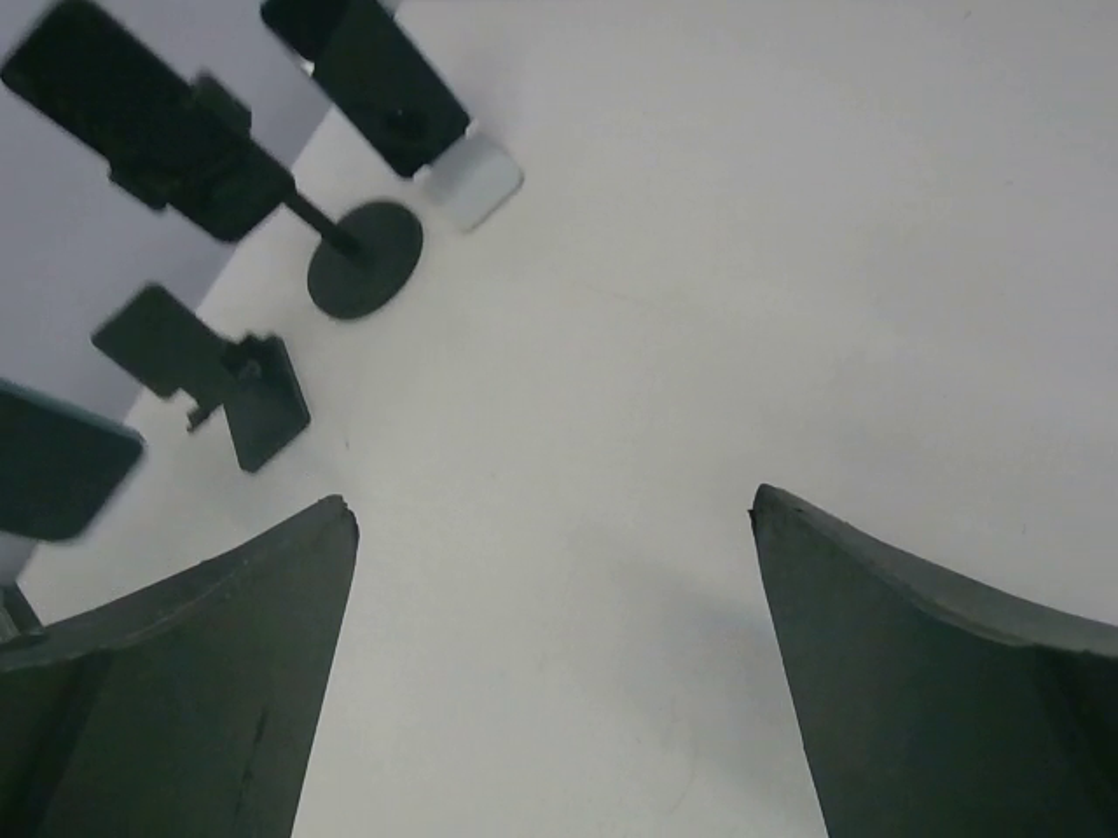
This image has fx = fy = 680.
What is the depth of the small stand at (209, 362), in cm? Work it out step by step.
True size ≈ 14.5 cm
Endpoints: (136, 296), (294, 438)
Apparent size = √((294 − 136)² + (438 − 296)²) = 212 px
Distance from the camera = focal length × true size ÷ apparent size = 680 × 14.5 ÷ 212 = 46.5 cm
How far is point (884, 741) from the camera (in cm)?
9.1
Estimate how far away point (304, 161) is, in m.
0.68
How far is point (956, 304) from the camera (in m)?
0.34
